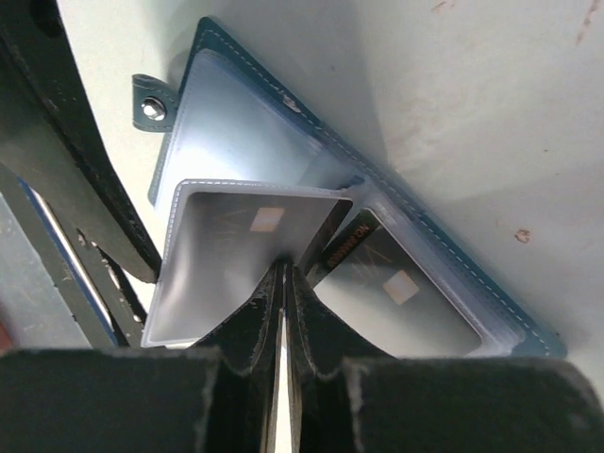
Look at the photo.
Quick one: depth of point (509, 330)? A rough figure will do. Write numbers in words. Twelve centimetres
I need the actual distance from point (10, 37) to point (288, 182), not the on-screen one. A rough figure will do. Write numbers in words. Nine centimetres
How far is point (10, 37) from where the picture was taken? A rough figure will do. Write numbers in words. Nine centimetres
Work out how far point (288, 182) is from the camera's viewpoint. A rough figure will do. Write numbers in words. Fourteen centimetres
